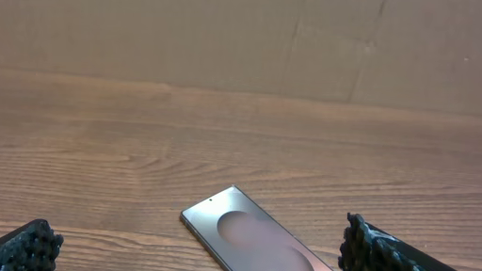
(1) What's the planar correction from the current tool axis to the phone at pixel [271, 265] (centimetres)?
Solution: 6.3 cm to the right / 16.2 cm down
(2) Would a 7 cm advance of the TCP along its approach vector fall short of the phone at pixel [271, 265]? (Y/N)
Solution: Y
